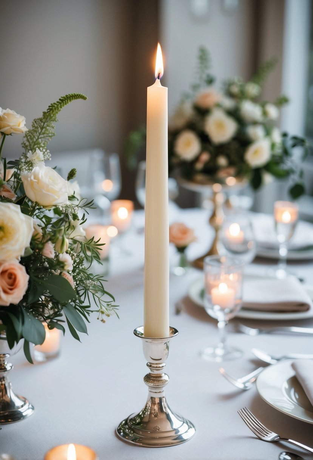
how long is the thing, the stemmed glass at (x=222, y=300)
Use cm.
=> approx. 14.6 cm
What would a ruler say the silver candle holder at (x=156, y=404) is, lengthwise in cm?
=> approx. 13.7 cm
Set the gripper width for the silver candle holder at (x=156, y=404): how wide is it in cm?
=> approx. 8.0 cm
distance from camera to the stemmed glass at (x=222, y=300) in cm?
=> approx. 105.1 cm
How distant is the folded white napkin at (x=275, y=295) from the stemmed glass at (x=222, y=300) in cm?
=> approx. 17.3 cm
